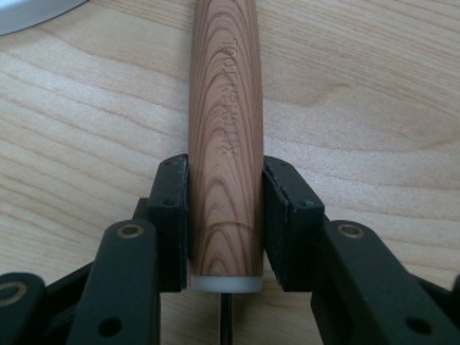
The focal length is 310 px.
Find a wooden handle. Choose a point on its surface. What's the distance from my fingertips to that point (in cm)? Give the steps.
Where the fingertips would meet: at (229, 190), depth: about 11.2 cm
Wooden handle: at (224, 125), depth: about 8.5 cm
Forward = object depth - fingertip depth = 8.5 - 11.2 = -2.7 cm
Right of the fingertips: about -0.3 cm
Down from the fingertips: about -1.9 cm
Straight-line distance = sqrt(forward^2 + right^2 + down^2) = sqrt((-2.7)^2 + (-0.3)^2 + (-1.9)^2) = 3.3 cm
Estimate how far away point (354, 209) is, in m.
0.11
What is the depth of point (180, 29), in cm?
11.9
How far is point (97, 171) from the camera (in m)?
0.11
